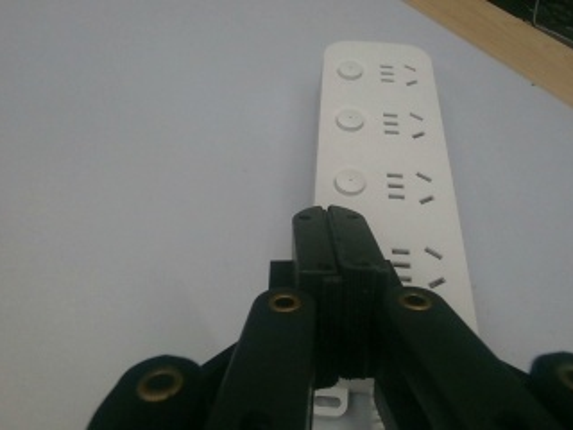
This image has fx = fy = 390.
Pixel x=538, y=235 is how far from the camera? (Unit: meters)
About 0.212 m.
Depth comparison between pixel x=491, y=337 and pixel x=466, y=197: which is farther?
That's pixel x=466, y=197.
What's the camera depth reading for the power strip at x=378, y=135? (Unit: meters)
Around 0.206 m.
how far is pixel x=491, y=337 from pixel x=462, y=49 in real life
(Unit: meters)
Best guess: 0.226 m.
